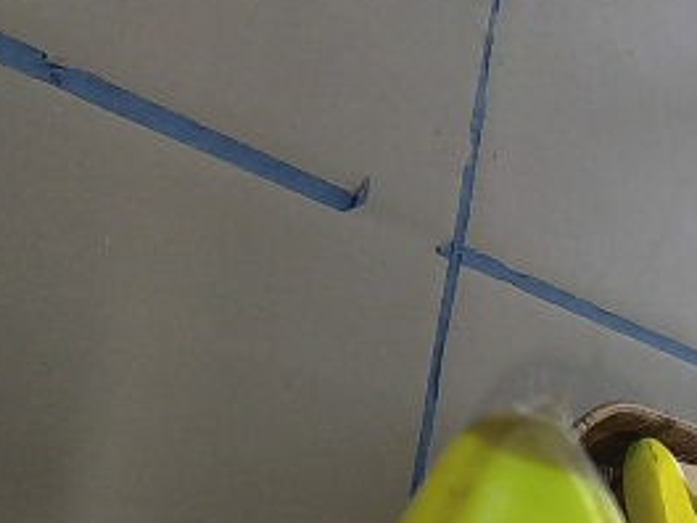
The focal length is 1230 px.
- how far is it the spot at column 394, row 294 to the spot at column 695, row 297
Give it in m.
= 0.36
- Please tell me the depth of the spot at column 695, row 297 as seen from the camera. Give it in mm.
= 876
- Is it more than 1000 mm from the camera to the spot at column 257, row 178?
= no
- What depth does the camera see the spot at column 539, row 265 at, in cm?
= 70
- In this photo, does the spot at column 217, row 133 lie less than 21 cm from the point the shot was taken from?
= no
